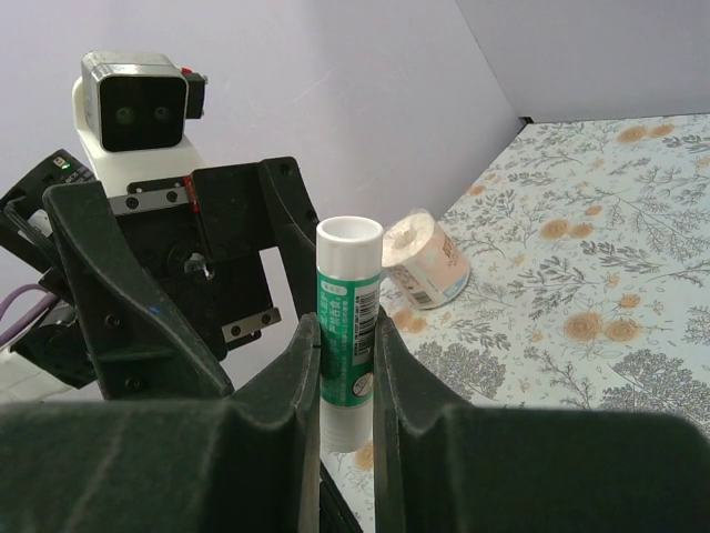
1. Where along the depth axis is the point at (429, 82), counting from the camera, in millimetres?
Roughly 809 mm.
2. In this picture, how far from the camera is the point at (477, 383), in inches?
I'd estimate 20.7 in.
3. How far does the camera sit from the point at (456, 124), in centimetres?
That's 85.6 cm.
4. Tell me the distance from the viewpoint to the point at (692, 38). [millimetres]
I'd say 561 mm.
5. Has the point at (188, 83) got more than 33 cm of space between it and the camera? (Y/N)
N.
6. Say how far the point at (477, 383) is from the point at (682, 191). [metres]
That's roughly 0.345 m.
